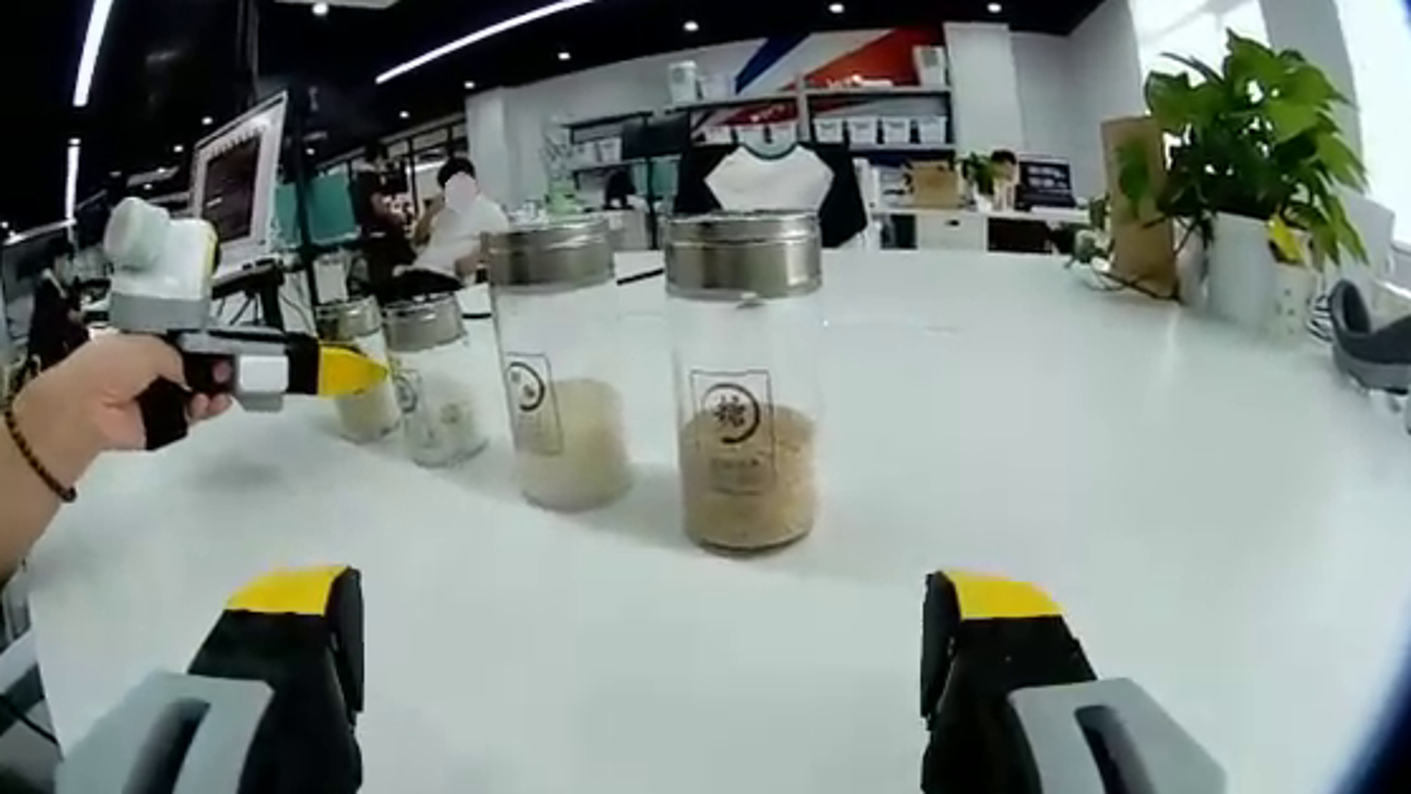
Of the seasoning bottle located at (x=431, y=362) and the ribbed steel cap located at (x=716, y=251), the larger object in real life is the seasoning bottle.
Which way the seasoning bottle moves to reach the ribbed steel cap located at (x=716, y=251), left or right in the image: right.
Pushing the ribbed steel cap located at (x=716, y=251) to the seasoning bottle moves it, in depth from the camera, farther
